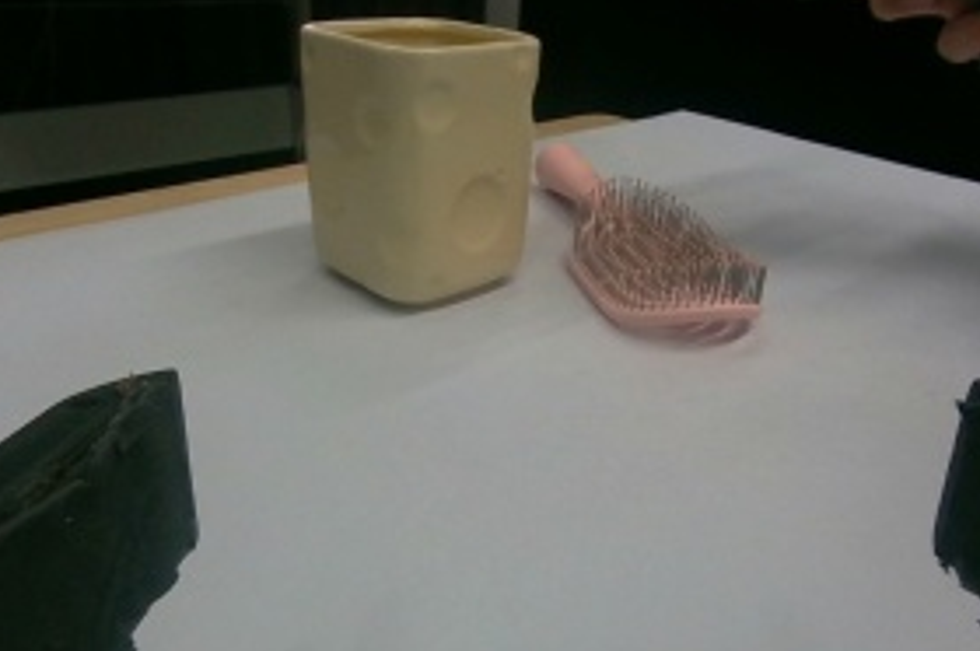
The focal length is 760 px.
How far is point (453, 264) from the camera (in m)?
0.335
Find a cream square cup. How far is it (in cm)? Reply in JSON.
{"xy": [418, 85], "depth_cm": 28.6}
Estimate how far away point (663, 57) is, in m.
1.322
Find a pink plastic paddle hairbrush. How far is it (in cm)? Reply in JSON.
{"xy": [670, 281], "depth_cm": 35.3}
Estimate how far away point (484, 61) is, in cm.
29.9
